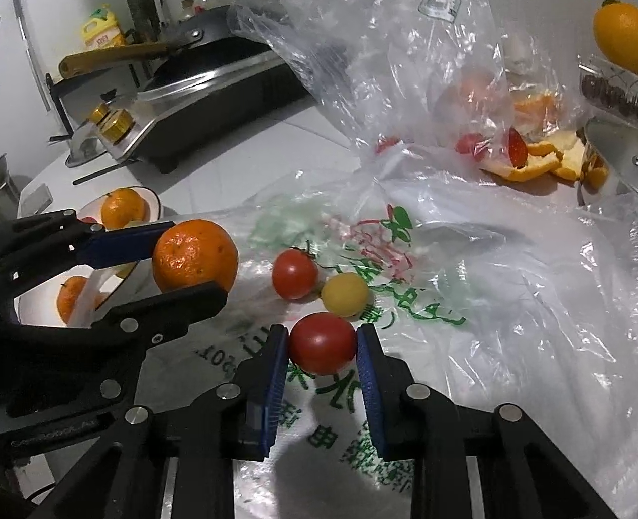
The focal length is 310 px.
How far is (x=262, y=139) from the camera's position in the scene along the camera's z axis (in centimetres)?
34.9

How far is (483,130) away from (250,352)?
0.238 metres

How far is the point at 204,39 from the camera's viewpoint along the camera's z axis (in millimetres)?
375

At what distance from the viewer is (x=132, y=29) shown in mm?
727

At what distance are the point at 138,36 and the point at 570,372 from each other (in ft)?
4.302

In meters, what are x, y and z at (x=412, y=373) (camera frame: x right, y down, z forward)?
(0.048, 0.058, 0.145)

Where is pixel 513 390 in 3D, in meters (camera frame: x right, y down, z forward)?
(0.092, 0.062, 0.116)

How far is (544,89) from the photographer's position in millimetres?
221

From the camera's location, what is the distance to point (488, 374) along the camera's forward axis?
0.131 m

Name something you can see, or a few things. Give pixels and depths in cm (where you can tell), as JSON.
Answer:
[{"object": "orange", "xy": [627, 38]}, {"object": "small yellow fruit", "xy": [344, 295], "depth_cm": 16.4}, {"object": "red tomato", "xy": [322, 343], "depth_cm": 11.3}]

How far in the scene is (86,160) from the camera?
475 millimetres

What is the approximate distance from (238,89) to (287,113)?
0.298 ft

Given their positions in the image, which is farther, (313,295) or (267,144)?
(267,144)

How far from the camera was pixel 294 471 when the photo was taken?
0.121m

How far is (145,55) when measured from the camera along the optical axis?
12.57 inches

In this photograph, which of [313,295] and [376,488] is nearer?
[376,488]

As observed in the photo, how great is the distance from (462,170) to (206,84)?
11.83 inches

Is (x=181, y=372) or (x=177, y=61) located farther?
(x=177, y=61)
